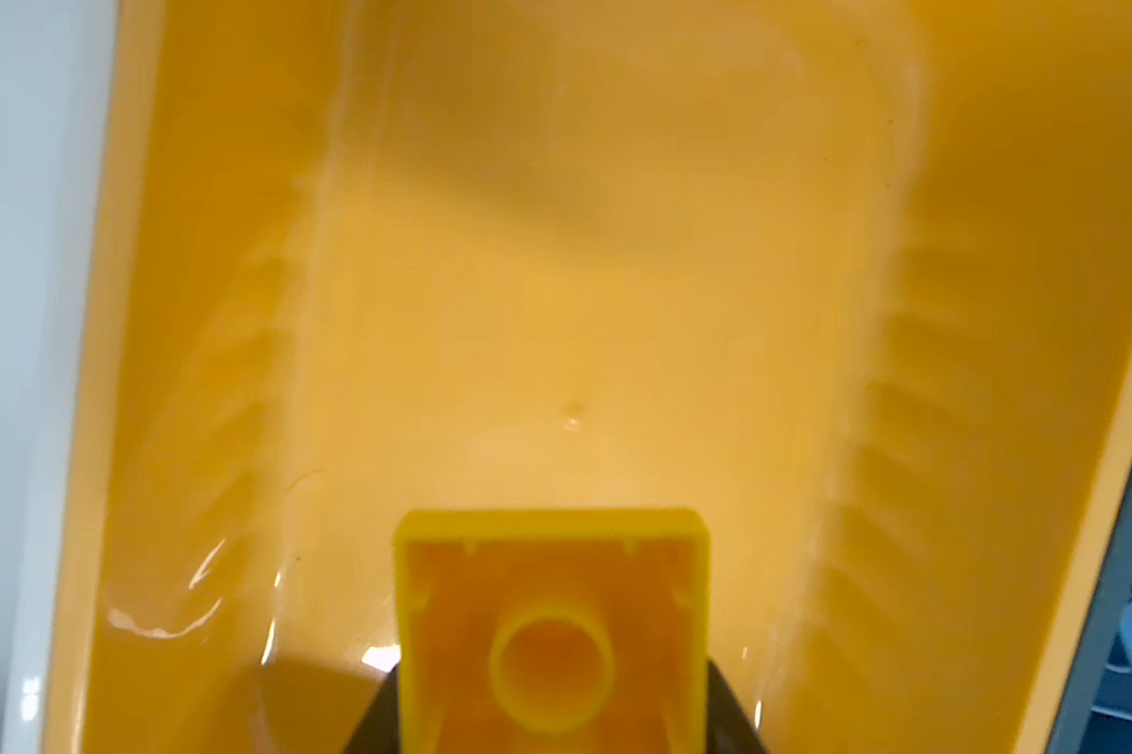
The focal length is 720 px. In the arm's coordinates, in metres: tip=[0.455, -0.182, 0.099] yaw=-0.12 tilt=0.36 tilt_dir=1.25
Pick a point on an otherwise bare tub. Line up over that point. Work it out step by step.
Otherwise bare tub: at (587, 156)
Where the gripper would land: (547, 710)
Offset right in the image ≈ 0.015 m
Offset up in the image ≈ 0.072 m
Image right, in the arm's axes = (cos(yaw), sin(yaw)) = (cos(-0.12), sin(-0.12)) = (0.993, -0.120)
Image up, in the arm's axes = (-sin(yaw), cos(yaw)) = (0.120, 0.993)
Move = offset right * image right + offset up * image up = 0.015 * (0.993, -0.120) + 0.072 * (0.120, 0.993) = (0.024, 0.070) m
New position = tip + move = (0.455, -0.182) + (0.024, 0.070) = (0.479, -0.112) m
Length of the move = sqrt(0.024^2 + 0.070^2) = 0.074 m
Lined up already (within 0.02 m)? 0.074 >= 0.02, so no
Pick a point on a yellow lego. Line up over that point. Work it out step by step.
Yellow lego: at (550, 656)
Where the gripper would land: (547, 710)
Offset right in the image ≈ -0.001 m
Offset up in the image ≈ 0.020 m
Image right, in the arm's axes = (cos(yaw), sin(yaw)) = (cos(-0.12), sin(-0.12)) = (0.993, -0.120)
Image up, in the arm's axes = (-sin(yaw), cos(yaw)) = (0.120, 0.993)
Move = offset right * image right + offset up * image up = -0.001 * (0.993, -0.120) + 0.020 * (0.120, 0.993) = (0.001, 0.020) m
New position = tip + move = (0.455, -0.182) + (0.001, 0.020) = (0.456, -0.162) m
Length of the move = sqrt(0.001^2 + 0.020^2) = 0.02002 m
Lined up already (within 0.02 m)? 0.02002 >= 0.02, so no
